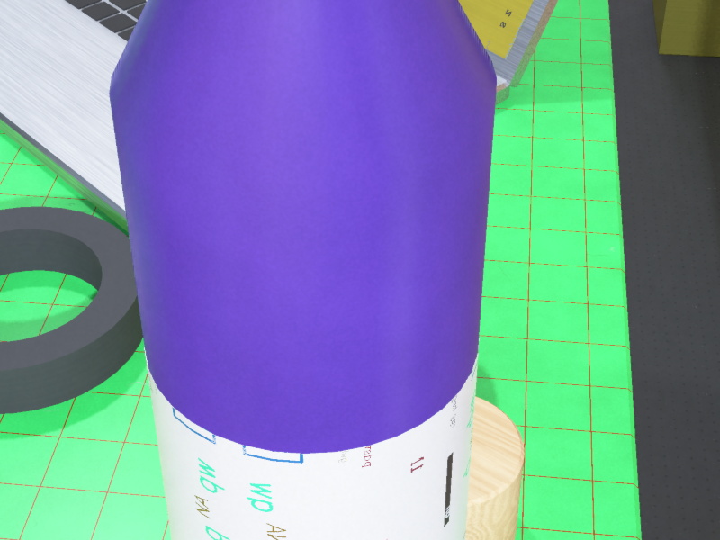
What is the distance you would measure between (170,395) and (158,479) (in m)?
0.199

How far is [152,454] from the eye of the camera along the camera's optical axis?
1.750ft

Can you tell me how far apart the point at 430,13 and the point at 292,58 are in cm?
3.3

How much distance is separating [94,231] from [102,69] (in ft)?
0.537

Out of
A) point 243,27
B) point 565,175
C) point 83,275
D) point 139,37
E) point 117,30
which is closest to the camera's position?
point 243,27

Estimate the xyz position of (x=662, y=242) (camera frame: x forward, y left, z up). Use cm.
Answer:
(192.2, -43.2, 3.9)

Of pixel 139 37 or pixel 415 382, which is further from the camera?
pixel 415 382

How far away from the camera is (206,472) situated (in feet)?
1.113

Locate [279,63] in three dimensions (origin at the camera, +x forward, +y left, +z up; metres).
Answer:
(0.269, 0.016, 0.041)

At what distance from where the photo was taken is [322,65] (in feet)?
0.883

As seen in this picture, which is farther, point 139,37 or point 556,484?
point 556,484

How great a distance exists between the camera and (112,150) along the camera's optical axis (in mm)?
678

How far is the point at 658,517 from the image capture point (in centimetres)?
153.0

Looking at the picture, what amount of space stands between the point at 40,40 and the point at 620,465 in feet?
1.385

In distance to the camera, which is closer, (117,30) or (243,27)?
(243,27)

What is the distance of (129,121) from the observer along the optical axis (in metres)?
0.289

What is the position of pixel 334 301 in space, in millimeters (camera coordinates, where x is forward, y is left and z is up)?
(293, 6, -7)

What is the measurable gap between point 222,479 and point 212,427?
0.017 meters

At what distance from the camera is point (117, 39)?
2.511 feet

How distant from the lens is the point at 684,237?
1.932 m

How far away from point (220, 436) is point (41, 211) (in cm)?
31.9

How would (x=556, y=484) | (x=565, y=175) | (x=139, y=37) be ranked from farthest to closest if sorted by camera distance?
(x=565, y=175) > (x=556, y=484) > (x=139, y=37)

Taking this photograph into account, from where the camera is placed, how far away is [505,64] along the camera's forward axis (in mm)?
730
